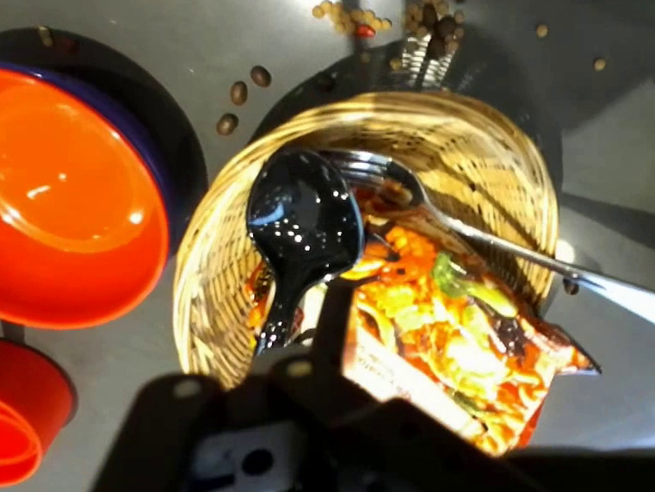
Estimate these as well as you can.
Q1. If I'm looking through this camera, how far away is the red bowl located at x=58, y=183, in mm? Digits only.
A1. 366

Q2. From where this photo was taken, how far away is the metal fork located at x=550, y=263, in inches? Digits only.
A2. 11.0

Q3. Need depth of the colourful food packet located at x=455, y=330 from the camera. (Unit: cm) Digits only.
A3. 28.6

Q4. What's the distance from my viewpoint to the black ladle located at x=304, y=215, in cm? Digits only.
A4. 27.8

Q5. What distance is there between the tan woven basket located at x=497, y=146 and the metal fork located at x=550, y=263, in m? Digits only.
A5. 0.063

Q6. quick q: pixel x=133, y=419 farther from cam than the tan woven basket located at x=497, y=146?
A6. no

